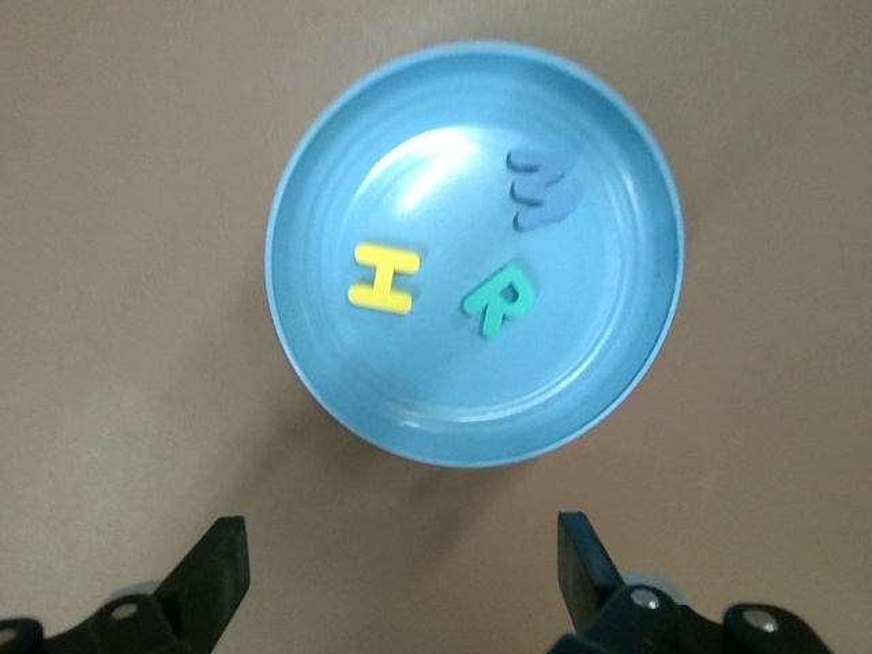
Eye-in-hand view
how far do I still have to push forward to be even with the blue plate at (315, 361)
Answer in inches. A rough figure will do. roughly 4 in
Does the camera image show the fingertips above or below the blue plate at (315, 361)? below
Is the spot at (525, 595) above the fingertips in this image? no
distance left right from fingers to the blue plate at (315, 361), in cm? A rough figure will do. left 5 cm
